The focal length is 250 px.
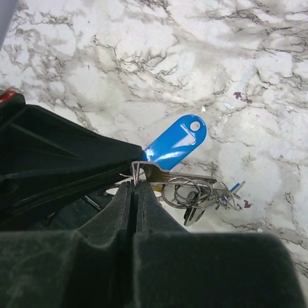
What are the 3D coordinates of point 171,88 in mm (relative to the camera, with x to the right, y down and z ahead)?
(24, -94, 359)

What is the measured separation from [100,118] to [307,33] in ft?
0.986

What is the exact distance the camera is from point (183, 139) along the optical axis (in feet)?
0.515

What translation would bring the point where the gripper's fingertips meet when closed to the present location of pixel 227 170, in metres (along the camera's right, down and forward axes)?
(0.101, 0.000, 0.167)

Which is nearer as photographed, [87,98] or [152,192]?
[152,192]

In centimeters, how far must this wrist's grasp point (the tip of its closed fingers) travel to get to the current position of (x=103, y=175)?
2.3

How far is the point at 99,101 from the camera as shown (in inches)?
16.25

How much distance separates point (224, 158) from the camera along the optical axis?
0.319 m

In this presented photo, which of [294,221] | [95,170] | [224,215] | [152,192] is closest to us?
[152,192]

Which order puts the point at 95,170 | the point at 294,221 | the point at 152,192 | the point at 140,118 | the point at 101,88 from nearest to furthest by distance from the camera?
1. the point at 152,192
2. the point at 95,170
3. the point at 294,221
4. the point at 140,118
5. the point at 101,88

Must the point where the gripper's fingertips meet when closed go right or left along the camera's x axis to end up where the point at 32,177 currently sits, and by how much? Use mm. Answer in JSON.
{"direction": "left", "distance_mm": 52}

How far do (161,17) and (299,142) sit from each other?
0.262 meters

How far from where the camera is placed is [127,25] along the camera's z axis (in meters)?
0.402

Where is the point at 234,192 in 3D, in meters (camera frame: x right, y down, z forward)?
(0.099, 0.047, 0.310)

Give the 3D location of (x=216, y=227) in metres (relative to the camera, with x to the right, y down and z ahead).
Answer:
(0.078, 0.092, 0.316)

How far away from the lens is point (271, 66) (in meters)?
0.305

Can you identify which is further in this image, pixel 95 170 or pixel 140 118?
pixel 140 118

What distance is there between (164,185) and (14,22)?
55.8cm

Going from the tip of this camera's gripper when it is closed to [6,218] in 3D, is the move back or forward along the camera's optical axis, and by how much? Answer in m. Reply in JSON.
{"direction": "back", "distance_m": 0.024}

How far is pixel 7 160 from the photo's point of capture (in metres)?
0.139

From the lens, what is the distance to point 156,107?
0.367 m

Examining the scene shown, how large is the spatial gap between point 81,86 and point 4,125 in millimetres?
312

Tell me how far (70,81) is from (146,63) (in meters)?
0.153

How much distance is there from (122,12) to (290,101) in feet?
0.964

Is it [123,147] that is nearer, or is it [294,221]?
[123,147]

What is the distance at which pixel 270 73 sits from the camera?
12.00 inches

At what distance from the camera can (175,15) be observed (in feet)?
1.204
